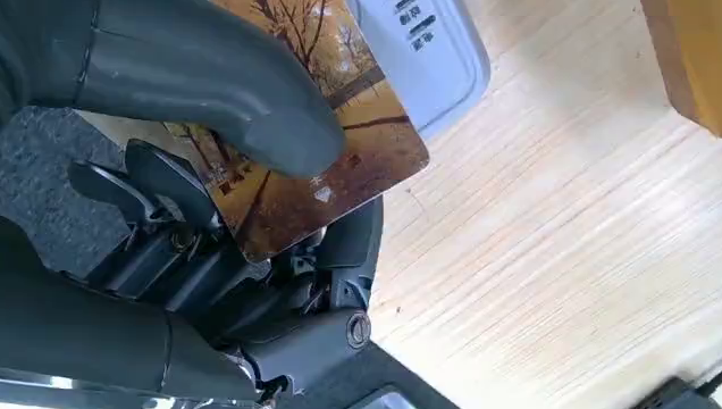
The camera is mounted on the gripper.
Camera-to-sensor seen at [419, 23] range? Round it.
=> 16 cm from the camera.
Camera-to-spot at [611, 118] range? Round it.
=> 20 cm from the camera.
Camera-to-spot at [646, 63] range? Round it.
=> 19 cm from the camera.
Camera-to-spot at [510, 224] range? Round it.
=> 22 cm from the camera.
